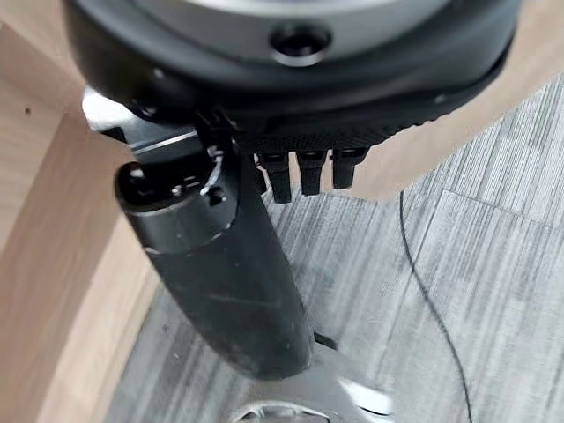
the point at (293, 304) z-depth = 4 inches
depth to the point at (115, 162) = 23 inches
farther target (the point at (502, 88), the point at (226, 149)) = the point at (502, 88)
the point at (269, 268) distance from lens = 3 inches
